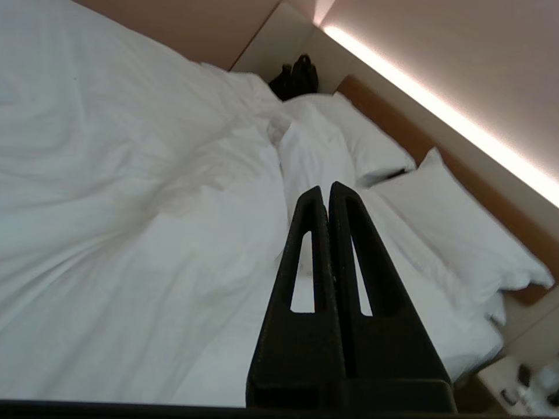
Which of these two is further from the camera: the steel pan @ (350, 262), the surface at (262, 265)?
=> I'd need a view that shows the steel pan, and this one doesn't.
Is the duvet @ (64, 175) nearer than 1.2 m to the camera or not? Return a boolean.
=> True
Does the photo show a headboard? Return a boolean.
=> True
